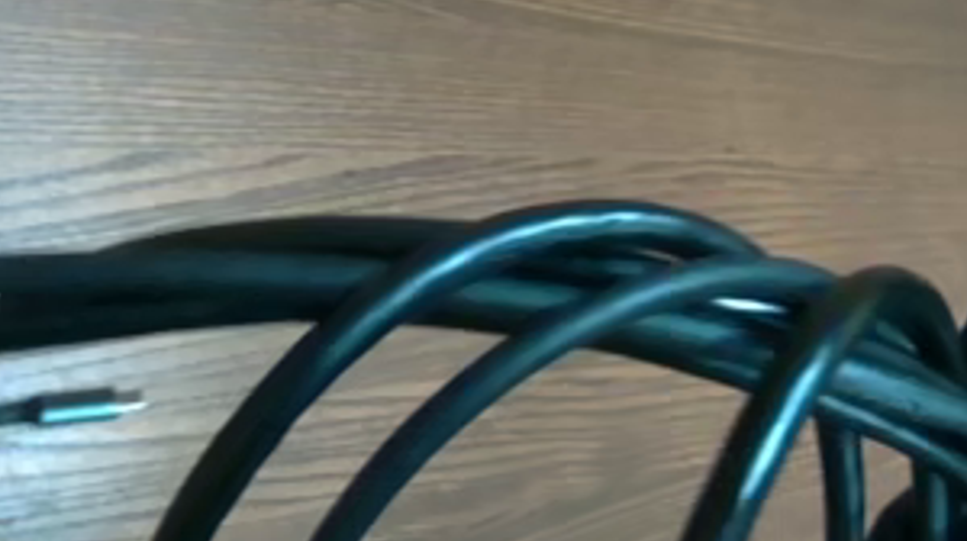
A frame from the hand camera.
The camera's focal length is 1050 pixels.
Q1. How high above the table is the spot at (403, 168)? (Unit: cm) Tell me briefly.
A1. It's 0.0cm up.

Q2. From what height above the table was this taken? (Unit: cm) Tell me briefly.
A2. The camera is at 44.4cm.

